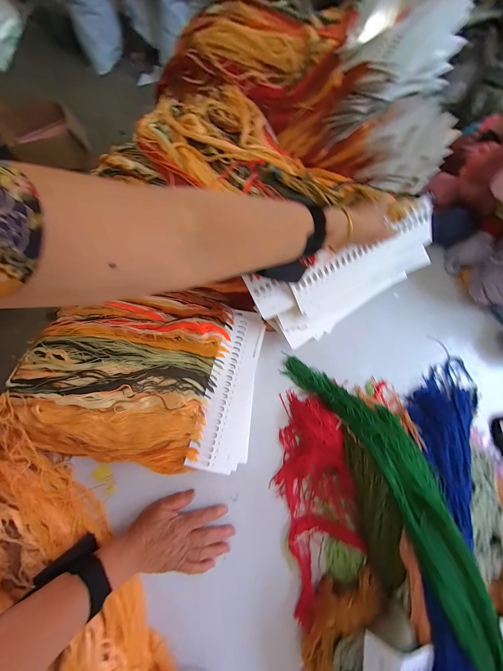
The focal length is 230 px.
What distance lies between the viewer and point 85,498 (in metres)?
0.399

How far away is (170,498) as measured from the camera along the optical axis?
0.388 metres

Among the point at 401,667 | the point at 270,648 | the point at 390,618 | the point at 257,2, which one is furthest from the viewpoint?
the point at 257,2

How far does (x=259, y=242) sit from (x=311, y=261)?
0.159 m

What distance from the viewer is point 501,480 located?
412 mm

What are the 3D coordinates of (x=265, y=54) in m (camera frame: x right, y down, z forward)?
(0.028, -0.553, 0.453)

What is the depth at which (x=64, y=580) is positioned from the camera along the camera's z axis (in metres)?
0.287

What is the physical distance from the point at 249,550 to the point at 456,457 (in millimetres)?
377

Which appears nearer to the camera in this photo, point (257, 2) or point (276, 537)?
point (276, 537)

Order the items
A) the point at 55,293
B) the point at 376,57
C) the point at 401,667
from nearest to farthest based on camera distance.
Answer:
the point at 55,293 < the point at 401,667 < the point at 376,57

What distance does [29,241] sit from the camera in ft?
0.400

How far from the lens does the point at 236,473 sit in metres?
0.418

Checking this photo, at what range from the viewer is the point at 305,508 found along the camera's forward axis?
399 millimetres

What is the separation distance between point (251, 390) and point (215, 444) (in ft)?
0.351

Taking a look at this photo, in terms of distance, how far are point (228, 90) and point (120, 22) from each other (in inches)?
85.66

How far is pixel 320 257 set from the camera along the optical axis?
353 mm

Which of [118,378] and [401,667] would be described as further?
[118,378]

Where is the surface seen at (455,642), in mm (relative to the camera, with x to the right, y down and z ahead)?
(235, 354, 266)

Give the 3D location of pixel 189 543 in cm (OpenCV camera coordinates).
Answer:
(-9.7, 32.6, 36.1)

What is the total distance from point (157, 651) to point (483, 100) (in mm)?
2770

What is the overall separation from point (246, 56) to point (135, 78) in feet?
6.449

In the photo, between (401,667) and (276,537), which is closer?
(401,667)

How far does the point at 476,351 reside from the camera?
49.1cm
